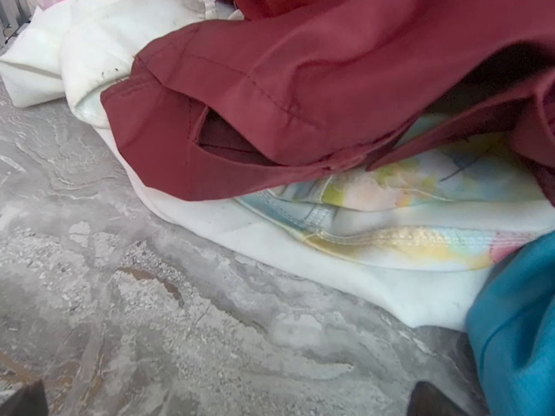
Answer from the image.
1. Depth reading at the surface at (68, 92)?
The depth is 192 mm.
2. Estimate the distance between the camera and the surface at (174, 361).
Roughly 159 mm from the viewpoint.
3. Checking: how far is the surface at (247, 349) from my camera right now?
Looks like 166 mm.
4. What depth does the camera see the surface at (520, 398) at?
140 mm.
